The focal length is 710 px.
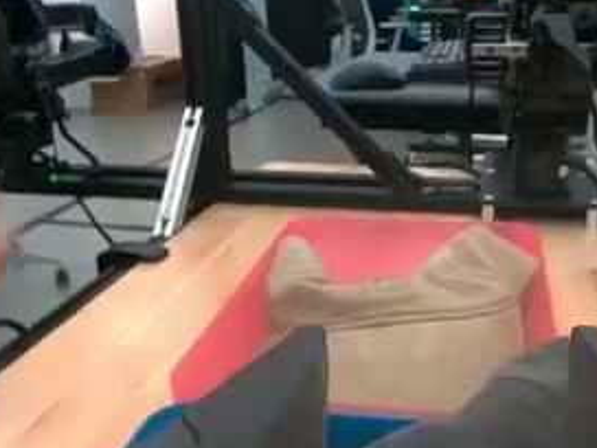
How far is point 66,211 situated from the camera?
87.1 centimetres

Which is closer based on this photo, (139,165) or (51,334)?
(51,334)

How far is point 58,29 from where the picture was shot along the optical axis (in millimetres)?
920

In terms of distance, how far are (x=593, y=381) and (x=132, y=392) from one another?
40.5cm

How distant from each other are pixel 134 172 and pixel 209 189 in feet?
0.393

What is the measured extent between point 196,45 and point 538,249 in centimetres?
44.2

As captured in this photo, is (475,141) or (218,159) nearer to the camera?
(218,159)

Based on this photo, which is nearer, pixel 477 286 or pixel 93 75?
pixel 477 286

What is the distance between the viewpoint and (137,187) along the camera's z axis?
86.9cm

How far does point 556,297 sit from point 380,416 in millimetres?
301

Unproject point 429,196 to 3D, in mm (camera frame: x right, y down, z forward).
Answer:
(143, -30, 759)

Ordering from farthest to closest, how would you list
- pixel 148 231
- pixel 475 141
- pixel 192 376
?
pixel 475 141 → pixel 148 231 → pixel 192 376

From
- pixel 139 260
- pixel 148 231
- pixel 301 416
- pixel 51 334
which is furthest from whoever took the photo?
pixel 148 231

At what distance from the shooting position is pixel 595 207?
699 mm

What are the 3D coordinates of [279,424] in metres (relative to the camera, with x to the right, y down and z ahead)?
(-0.002, 0.020, 0.073)

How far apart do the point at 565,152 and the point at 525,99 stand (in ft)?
0.262

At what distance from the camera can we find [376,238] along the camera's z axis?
1.861 feet

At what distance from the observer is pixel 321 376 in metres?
0.092

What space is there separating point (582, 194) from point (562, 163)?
0.040 metres

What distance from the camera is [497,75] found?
576 millimetres

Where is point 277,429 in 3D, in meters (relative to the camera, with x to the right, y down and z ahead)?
(-0.002, 0.021, 0.073)

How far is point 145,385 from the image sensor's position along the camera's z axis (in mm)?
468

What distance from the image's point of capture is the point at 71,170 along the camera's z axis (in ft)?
2.987
